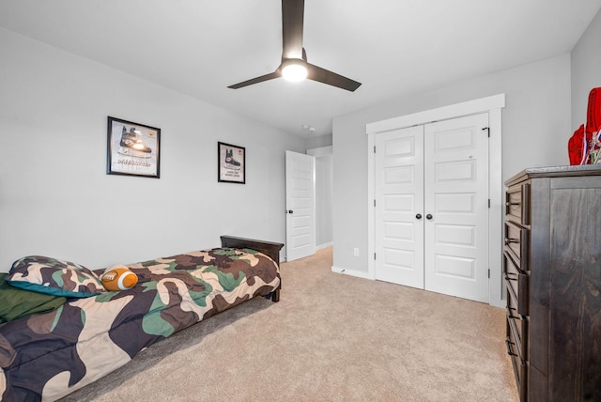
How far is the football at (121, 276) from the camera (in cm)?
172.3
